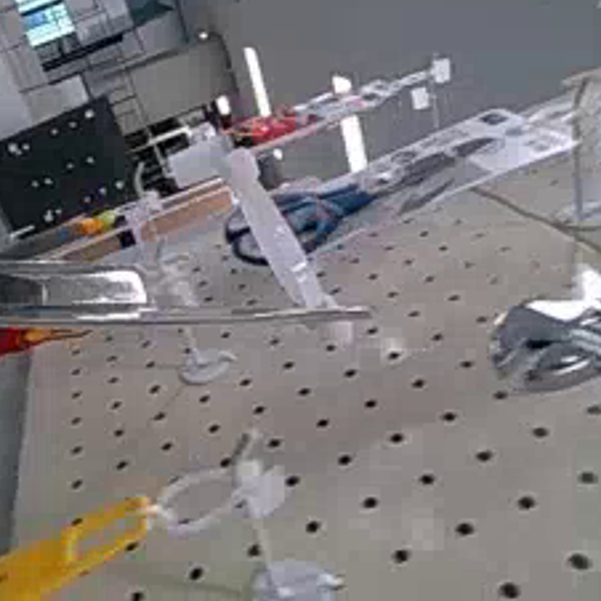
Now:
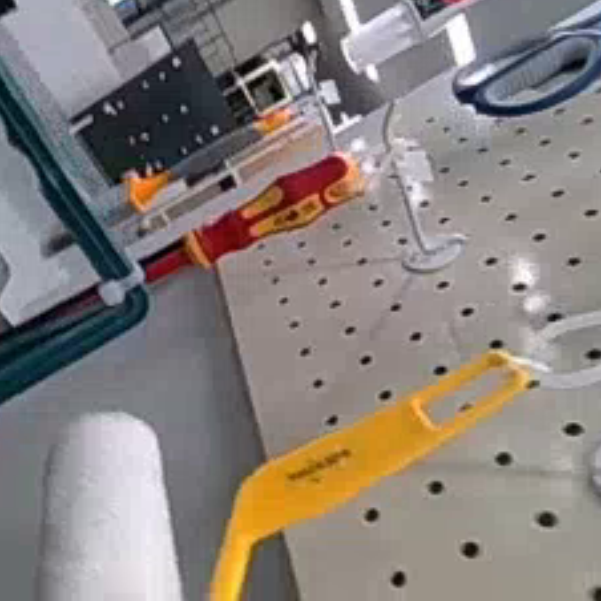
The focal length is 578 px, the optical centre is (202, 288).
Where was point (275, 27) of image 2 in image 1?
[192, 95]
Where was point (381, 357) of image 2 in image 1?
[134, 464]
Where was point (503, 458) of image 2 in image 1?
[196, 573]
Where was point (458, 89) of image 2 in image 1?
[228, 230]
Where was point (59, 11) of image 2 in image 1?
out of view
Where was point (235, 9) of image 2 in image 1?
[155, 71]
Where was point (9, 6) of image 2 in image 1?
out of view
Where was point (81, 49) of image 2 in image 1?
out of view
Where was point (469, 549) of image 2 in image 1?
out of view
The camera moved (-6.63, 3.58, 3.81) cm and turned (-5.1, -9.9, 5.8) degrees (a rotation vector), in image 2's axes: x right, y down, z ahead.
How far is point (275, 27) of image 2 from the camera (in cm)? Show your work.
In image 1: (192, 95)
Lens distortion: small
With the camera's turn undone = (192, 95) rotated by (5.1, 9.9, -5.8) degrees = (271, 31)
Parallax in x = 271 - 275 = -4 px, too small to triangulate
Depth by eye ≈ 552.6 cm
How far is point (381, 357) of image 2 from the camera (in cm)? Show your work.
In image 1: (134, 464)
Lens distortion: small
With the camera's turn undone = (134, 464) rotated by (5.1, 9.9, -5.8) degrees = (250, 409)
Parallax in x = 250 - 381 = -131 px
Pixels from centre = 250 - 202 = 48 px
Depth = (focal length * move right - pixels from centre * move ahead) / parallax = (578 * (-6.63) - 48 * 3.81) / (-131) = (-3832.14 - 182.88) / (-131) = -4015.02 / (-131) = 30.6 cm
